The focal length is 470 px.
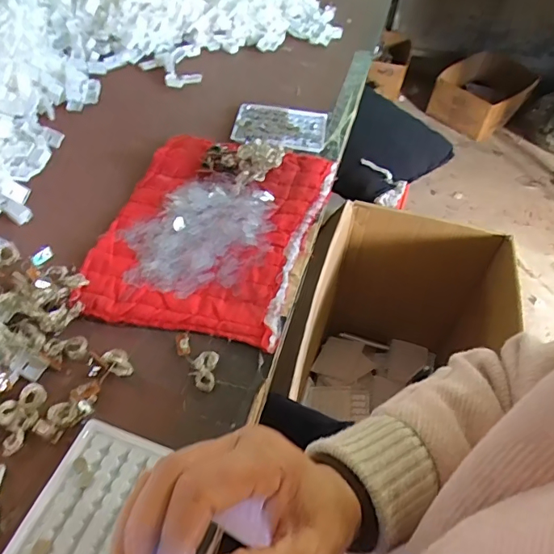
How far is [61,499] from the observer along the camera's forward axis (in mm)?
342

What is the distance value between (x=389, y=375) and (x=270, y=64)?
29.96 inches

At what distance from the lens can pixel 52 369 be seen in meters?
0.426

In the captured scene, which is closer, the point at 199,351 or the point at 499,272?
the point at 199,351

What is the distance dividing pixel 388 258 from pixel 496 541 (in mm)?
847

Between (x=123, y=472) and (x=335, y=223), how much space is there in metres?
0.716

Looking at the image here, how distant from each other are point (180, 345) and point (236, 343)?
0.052m

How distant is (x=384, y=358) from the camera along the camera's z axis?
3.877 ft

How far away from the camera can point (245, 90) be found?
79.3 centimetres

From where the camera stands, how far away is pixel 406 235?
0.951 m

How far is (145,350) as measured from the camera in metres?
0.446

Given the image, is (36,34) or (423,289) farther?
(423,289)

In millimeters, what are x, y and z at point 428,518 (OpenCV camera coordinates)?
(82, 131, 257)

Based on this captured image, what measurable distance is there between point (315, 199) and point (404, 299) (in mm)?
577

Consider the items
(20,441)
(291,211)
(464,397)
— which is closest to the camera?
(464,397)

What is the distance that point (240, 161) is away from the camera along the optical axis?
60.2 centimetres

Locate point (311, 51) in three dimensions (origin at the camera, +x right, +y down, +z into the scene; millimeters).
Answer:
(62, -407, 855)

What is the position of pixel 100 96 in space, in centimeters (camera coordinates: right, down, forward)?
(-27.0, -27.6, 72.6)

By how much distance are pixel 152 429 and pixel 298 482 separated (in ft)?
0.716

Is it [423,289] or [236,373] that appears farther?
[423,289]

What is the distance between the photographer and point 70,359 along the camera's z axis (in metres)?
0.435

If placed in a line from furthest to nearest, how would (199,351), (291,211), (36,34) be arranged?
(36,34) → (291,211) → (199,351)

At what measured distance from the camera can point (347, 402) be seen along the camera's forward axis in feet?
3.642
